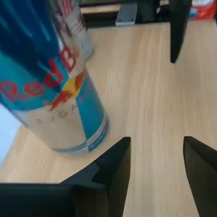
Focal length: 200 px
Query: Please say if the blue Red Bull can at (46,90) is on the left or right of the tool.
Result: left
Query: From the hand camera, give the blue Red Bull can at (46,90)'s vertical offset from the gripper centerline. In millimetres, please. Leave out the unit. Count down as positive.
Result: -32
